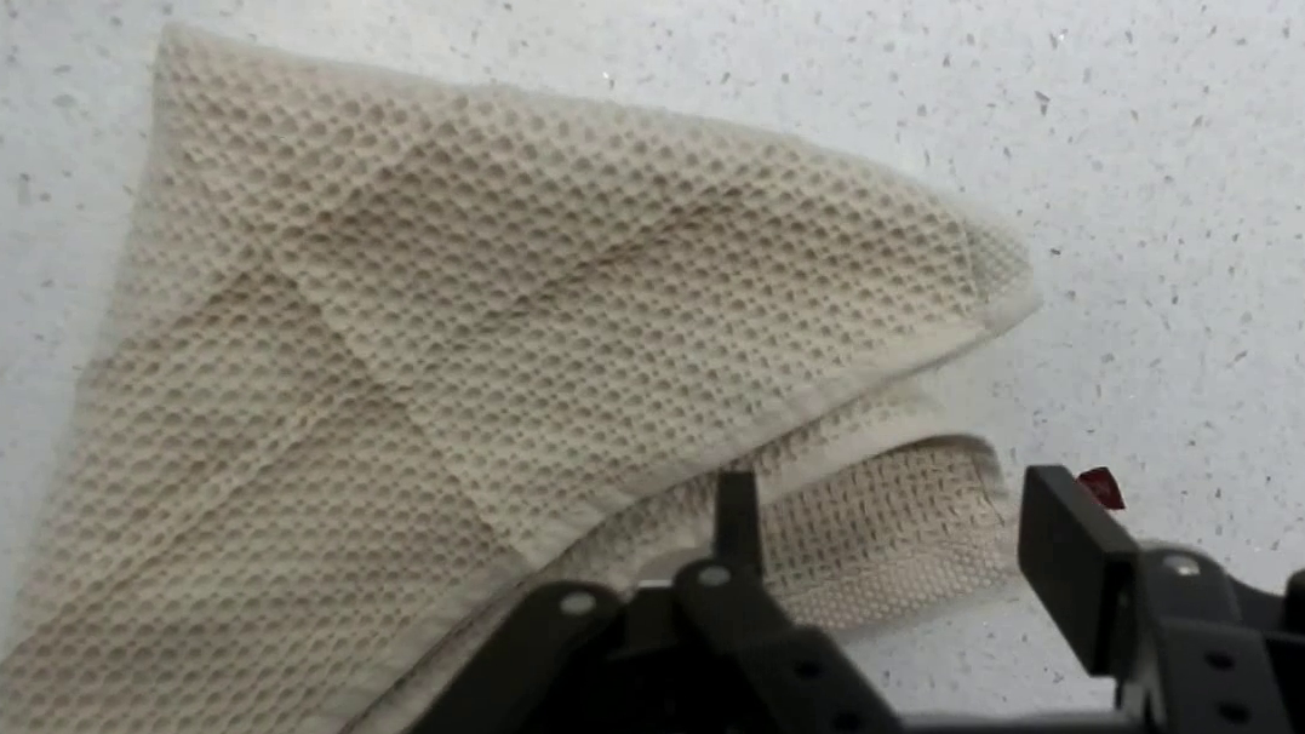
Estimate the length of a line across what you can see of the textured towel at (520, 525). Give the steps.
Physical span ≈ 22.4 cm
Opposite edges: (65, 446), (941, 599)
Span in pixels = sqrt((941 - 65)^2 + (599 - 446)^2) = 889 px
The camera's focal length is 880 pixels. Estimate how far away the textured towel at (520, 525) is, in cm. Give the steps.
Depth = focal length * physical span / span in pixels = 880 * 22.4 / 889 = 22.2 cm
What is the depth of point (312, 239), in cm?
19.8
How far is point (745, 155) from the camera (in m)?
0.198
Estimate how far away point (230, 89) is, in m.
0.197
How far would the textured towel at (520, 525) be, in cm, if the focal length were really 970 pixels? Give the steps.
Depth = focal length * physical span / span in pixels = 970 * 22.4 / 889 = 24.4 cm
